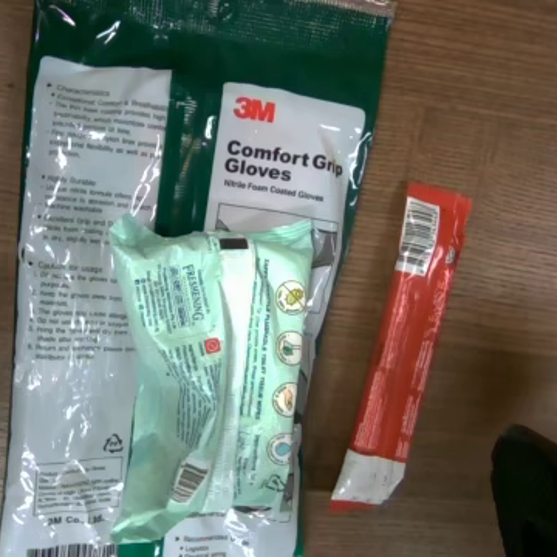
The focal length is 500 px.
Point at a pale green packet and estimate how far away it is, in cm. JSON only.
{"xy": [211, 283], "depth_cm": 18.0}
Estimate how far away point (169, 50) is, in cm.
19.2
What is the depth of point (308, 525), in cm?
24.2
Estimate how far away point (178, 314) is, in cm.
17.5
